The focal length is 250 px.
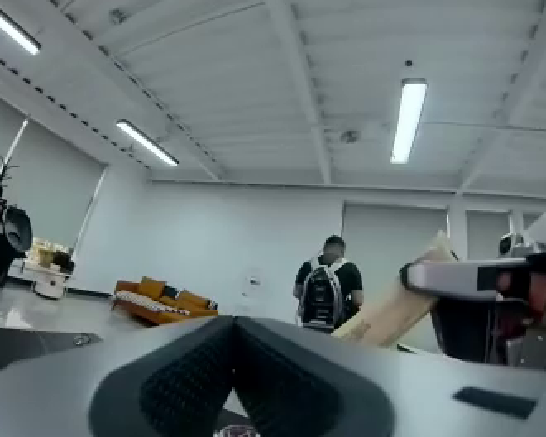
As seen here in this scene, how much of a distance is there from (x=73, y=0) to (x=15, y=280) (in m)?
3.930

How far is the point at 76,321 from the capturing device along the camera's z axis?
8.368 feet

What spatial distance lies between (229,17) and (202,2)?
0.239 m

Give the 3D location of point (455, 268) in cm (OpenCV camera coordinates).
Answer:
(14.2, 4.0, 17.7)

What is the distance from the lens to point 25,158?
2757mm

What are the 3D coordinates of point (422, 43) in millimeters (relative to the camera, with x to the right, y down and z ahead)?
(1211, -1310, 1577)

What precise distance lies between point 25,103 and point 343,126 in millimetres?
4643

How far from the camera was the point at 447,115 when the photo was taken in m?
2.241

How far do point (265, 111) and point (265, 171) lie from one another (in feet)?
5.353

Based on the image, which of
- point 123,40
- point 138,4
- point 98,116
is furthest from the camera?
point 98,116

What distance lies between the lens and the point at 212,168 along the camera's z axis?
418.5cm

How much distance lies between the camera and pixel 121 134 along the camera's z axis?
148.07 inches

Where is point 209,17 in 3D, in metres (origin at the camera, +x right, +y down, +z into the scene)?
(-0.459, -1.612, 1.596)

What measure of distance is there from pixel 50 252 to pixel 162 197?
2.409m

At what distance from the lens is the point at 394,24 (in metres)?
1.476

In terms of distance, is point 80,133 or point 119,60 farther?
point 80,133

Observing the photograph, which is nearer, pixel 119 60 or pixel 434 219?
pixel 119 60

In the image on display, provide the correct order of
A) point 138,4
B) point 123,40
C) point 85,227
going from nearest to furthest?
point 138,4, point 123,40, point 85,227

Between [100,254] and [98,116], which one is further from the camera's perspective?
[100,254]

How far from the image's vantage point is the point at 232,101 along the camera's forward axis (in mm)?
2635

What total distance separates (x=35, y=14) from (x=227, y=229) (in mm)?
3916

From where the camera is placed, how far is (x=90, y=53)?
1821 mm

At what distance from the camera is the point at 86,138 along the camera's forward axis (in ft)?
11.981
